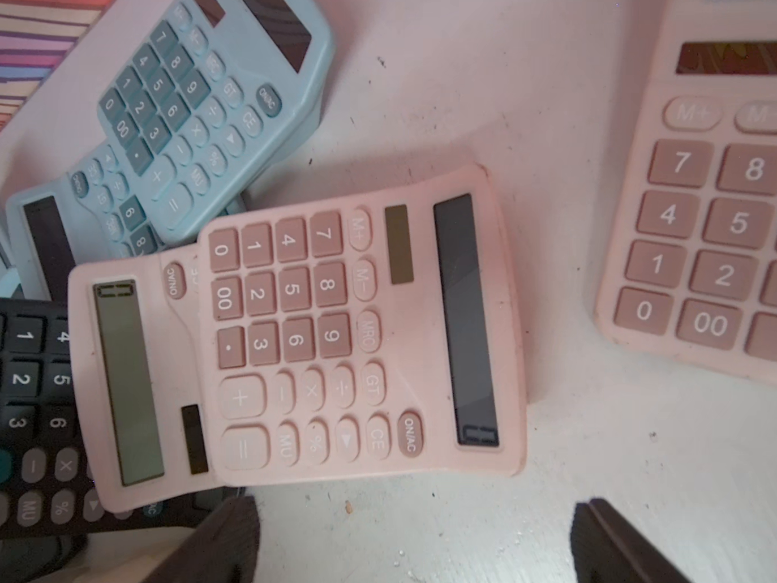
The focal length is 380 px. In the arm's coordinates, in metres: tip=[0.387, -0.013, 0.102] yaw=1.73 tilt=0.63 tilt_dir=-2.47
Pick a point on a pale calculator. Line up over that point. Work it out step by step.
Pale calculator: pixel (333, 321)
Going straight down, the gripper lands at: (478, 450)
Error right in the image ~ -0.064 m
Error up in the image ~ 0.050 m
Image right, in the arm's axes = (cos(yaw), sin(yaw)) = (cos(1.73), sin(1.73)) = (-0.159, 0.987)
Image up, in the arm's axes = (-sin(yaw), cos(yaw)) = (-0.987, -0.159)
Move = error right * image right + error up * image up = -0.064 * (-0.159, 0.987) + 0.050 * (-0.987, -0.159) = (-0.039, -0.071) m
New position = tip + move = (0.387, -0.013) + (-0.039, -0.071) = (0.348, -0.084) m
Length of the move = sqrt((-0.039)**2 + (-0.071)**2) = 0.081 m
Lined up already (within 0.02 m)? 0.081 >= 0.02, so no
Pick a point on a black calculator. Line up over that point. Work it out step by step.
Black calculator: pixel (12, 474)
Going straight down, the gripper lands at: (478, 450)
Error right in the image ~ -0.243 m
Error up in the image ~ -0.027 m
Image right, in the arm's axes = (cos(yaw), sin(yaw)) = (cos(1.73), sin(1.73)) = (-0.159, 0.987)
Image up, in the arm's axes = (-sin(yaw), cos(yaw)) = (-0.987, -0.159)
Move = error right * image right + error up * image up = -0.243 * (-0.159, 0.987) + (-0.027) * (-0.987, -0.159) = (0.065, -0.236) m
New position = tip + move = (0.387, -0.013) + (0.065, -0.236) = (0.452, -0.249) m
Length of the move = sqrt(0.065**2 + (-0.236)**2) = 0.245 m
Lined up already (within 0.02 m)? 0.245 >= 0.02, so no
